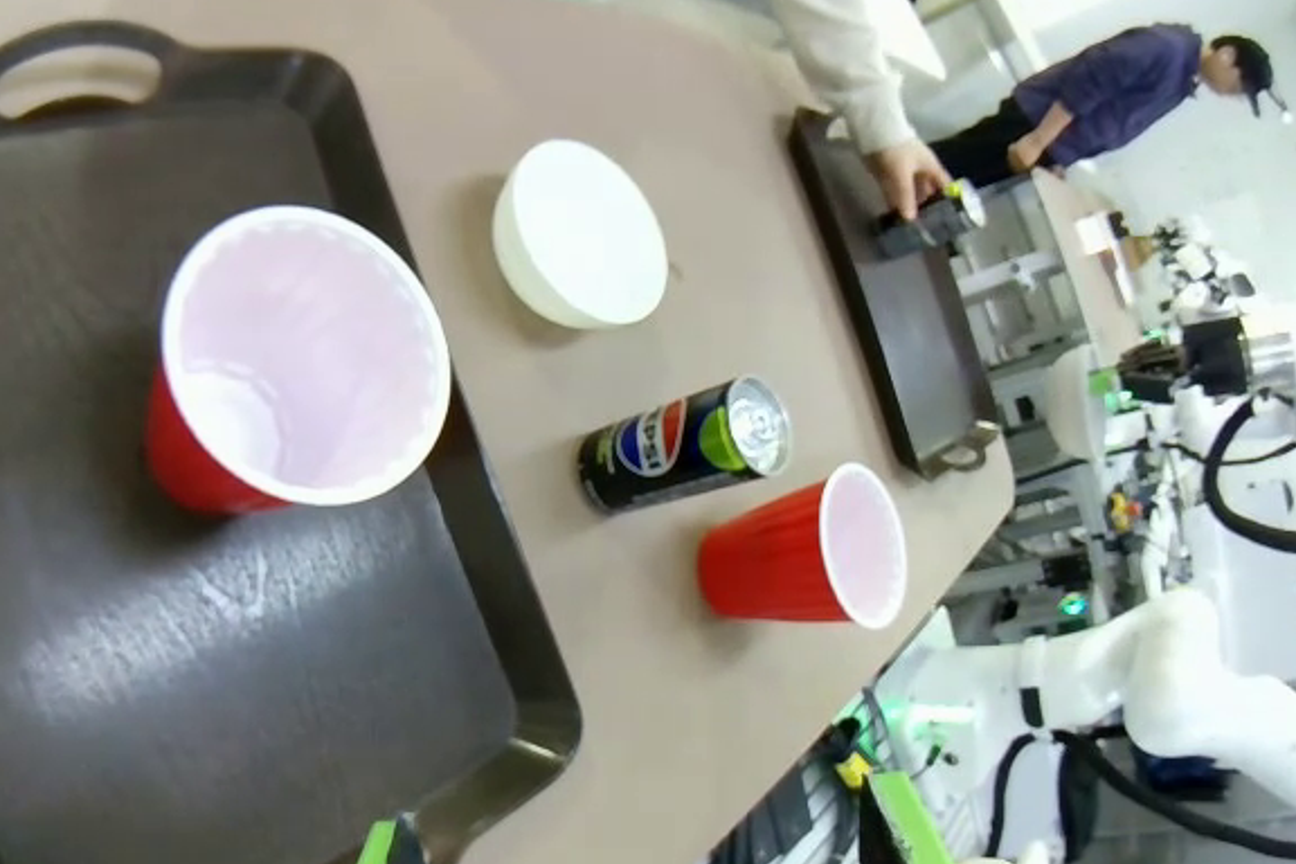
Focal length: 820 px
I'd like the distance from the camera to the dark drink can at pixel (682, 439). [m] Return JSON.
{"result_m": 0.410}
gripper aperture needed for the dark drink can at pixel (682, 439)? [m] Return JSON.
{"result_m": 0.048}
